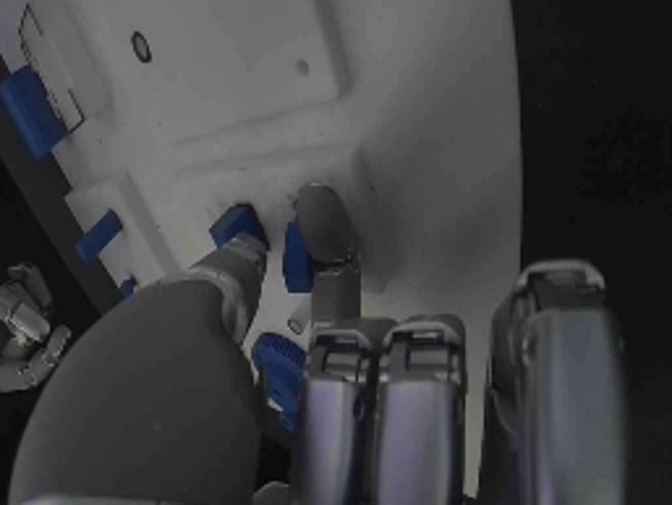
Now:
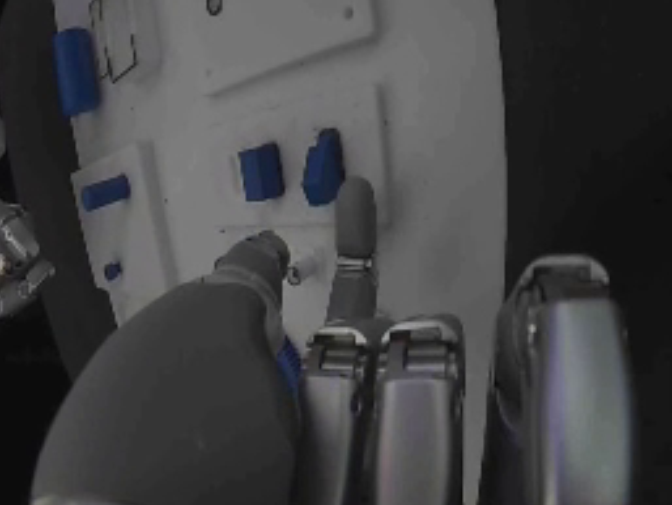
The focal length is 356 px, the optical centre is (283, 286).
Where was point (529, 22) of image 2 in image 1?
[566, 69]
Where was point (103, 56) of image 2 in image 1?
[53, 102]
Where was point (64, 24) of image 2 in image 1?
[10, 64]
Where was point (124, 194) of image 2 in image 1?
[118, 229]
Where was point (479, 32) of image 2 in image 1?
[491, 85]
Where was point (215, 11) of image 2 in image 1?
[145, 58]
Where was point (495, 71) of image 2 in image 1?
[512, 139]
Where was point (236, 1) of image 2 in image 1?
[164, 45]
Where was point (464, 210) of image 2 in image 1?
[471, 282]
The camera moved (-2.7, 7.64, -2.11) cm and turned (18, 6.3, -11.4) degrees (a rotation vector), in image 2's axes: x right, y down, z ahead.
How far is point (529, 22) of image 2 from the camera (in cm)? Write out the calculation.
In image 1: (566, 69)
Lens distortion: too large to triangulate
Depth by eye ≈ 10.4 cm
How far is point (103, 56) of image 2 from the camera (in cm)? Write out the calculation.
In image 1: (53, 102)
Lens distortion: too large to triangulate
Depth by eye ≈ 24.4 cm
